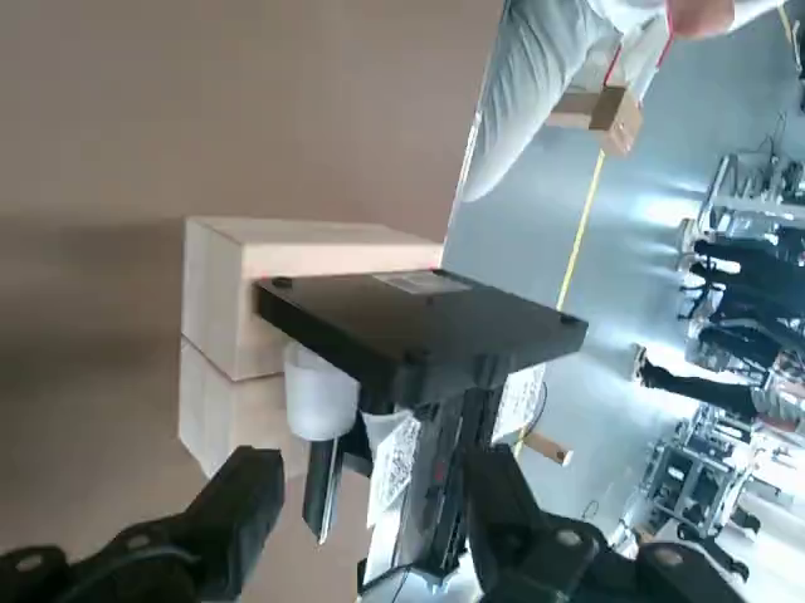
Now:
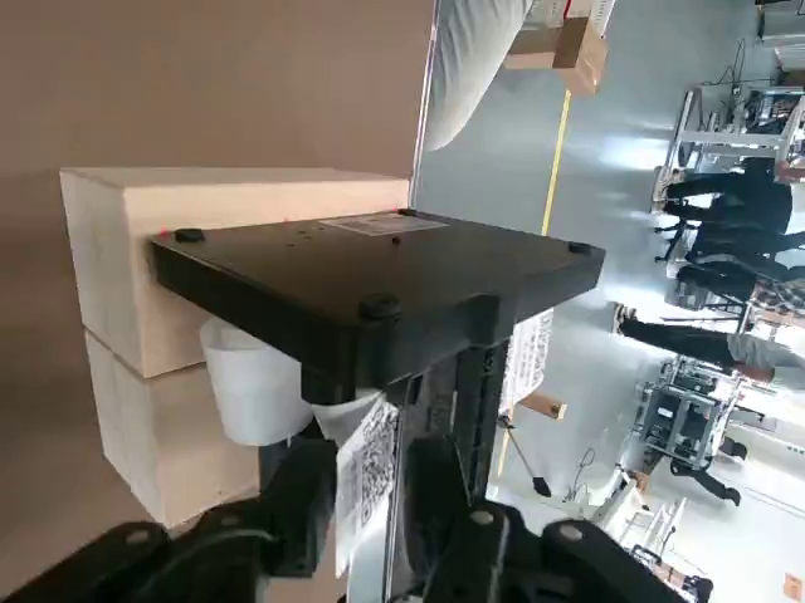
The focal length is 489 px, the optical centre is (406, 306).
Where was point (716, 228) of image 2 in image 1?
[742, 292]
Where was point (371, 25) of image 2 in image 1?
[427, 114]
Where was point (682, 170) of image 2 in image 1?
[712, 232]
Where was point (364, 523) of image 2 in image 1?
[388, 500]
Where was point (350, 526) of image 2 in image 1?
[378, 500]
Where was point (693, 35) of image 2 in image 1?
[733, 105]
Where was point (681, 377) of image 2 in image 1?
[696, 439]
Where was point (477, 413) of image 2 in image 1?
[475, 436]
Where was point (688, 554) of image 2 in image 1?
out of view
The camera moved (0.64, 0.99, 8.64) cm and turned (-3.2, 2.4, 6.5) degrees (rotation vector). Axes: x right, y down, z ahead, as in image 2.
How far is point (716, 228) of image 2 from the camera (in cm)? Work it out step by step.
Match in image 1: (742, 292)
Lens distortion: small
With the camera's turn undone = (742, 292) rotated by (3.2, -2.4, -6.5) degrees = (709, 229)
Shift in x = 709 − 716 = -7 px, too small to triangulate
Depth ≈ 392.1 cm
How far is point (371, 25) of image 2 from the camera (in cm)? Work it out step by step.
Match in image 1: (427, 114)
Lens distortion: small
With the camera's turn undone = (427, 114) rotated by (3.2, -2.4, -6.5) degrees = (383, 82)
Shift in y = 82 − 25 = 57 px
Pixels from centre = 82 − 306 = -224 px
Depth = (focal length × move down − pixels from centre × move ahead) ÷ shift = (489 × 0.99 − (-224) × 8.64) ÷ 57 = (484.11 − (-1935.36)) ÷ 57 = 2419.47 ÷ 57 = 42.4 cm
